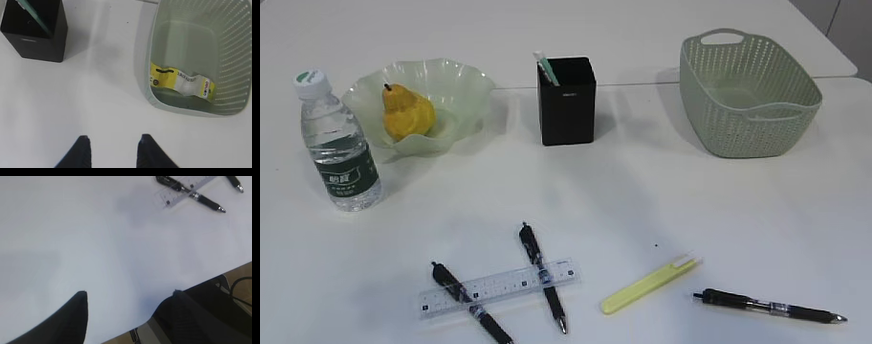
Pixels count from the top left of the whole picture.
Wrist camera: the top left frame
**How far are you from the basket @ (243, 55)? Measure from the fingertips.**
352 mm

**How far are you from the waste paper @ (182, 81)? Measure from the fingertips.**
342 mm

